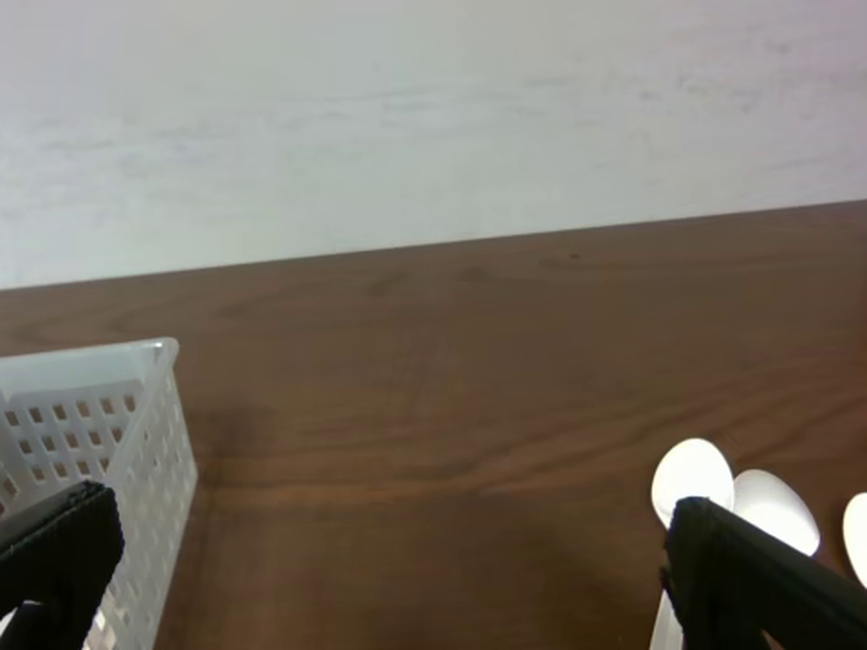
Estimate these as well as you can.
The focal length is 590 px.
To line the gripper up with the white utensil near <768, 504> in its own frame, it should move 186 mm to the right and 129 mm down.
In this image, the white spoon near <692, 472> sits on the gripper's right.
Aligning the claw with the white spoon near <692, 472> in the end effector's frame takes 156 mm to the right and 123 mm down.
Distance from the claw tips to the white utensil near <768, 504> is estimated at 272 mm.
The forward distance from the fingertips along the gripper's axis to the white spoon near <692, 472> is 170 mm.
